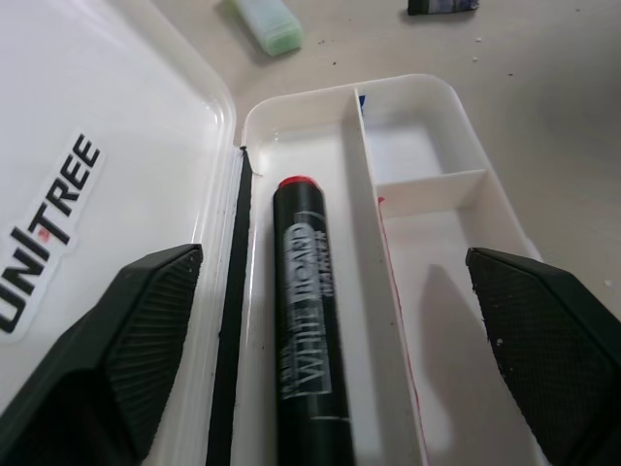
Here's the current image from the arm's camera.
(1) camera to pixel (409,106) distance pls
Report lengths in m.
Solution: Roughly 0.169 m.
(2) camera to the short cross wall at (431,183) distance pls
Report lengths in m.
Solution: Roughly 0.126 m.
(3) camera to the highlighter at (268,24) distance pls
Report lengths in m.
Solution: Roughly 0.230 m.
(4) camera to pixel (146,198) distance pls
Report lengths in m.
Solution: Roughly 0.114 m.
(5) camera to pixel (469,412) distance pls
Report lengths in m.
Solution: Roughly 0.097 m.
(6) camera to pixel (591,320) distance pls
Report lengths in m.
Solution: Roughly 0.062 m.
